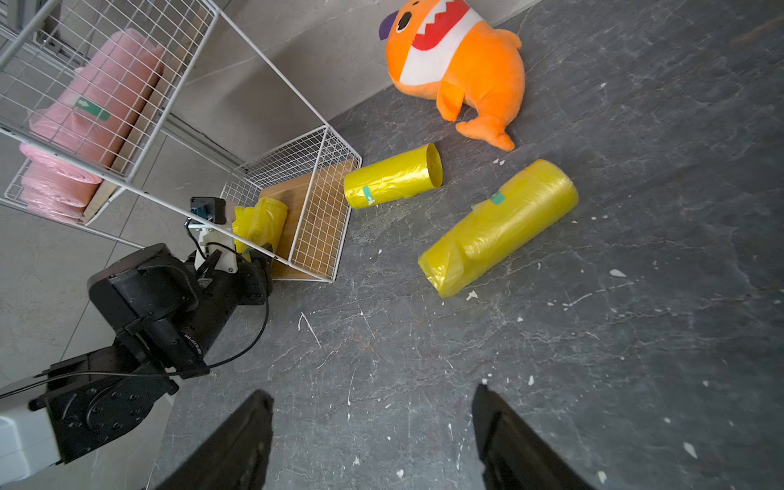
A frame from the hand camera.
**Question:** If the camera had to dodge the yellow roll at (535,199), which way should it dodge, right or left? Answer in JSON.
**Answer:** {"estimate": "left"}

**Question:** If a marble started at the yellow roll and rolled straight toward the right edge of the photo, would it cross the photo's centre line? Answer in JSON.
**Answer:** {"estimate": "no"}

